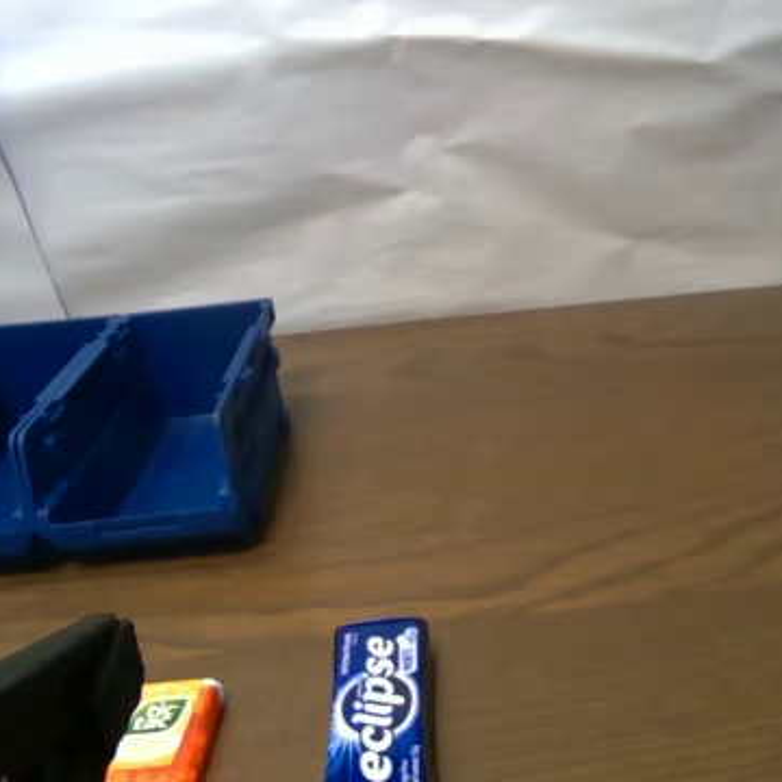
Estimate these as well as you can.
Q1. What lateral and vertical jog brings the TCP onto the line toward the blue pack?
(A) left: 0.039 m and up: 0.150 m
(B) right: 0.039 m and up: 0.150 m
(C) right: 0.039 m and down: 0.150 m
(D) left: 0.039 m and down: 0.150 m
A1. D

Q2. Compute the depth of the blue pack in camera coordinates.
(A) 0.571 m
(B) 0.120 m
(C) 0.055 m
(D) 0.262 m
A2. D

